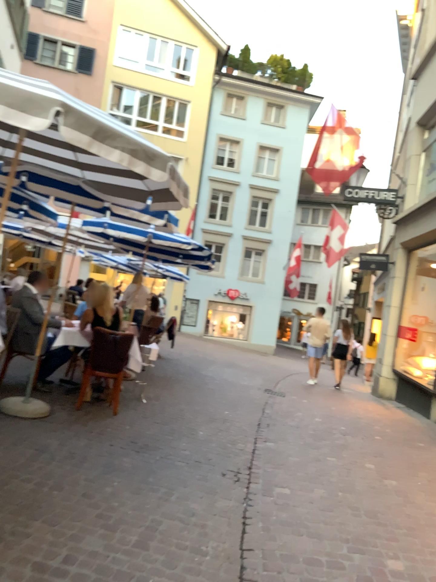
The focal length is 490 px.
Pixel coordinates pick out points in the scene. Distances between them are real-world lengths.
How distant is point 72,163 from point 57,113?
1729 millimetres

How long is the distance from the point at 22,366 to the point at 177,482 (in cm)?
204

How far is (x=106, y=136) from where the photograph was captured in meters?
2.11

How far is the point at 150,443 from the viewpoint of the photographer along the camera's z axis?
428 cm

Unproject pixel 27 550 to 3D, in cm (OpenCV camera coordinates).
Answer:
(-92, 129, 236)

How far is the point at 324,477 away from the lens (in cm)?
412

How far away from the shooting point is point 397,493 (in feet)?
13.0

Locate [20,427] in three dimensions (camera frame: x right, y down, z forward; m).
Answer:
(-1.66, 1.20, 4.10)

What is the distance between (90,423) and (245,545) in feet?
7.22

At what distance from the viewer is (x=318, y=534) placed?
3064mm

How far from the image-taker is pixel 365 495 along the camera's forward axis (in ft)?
12.5

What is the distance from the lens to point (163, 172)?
2.36m

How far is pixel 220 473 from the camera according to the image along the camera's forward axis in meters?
3.89

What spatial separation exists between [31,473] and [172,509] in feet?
3.22

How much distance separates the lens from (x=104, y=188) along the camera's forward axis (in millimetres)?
3693

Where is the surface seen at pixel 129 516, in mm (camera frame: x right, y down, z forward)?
(-523, 1377, 2896)
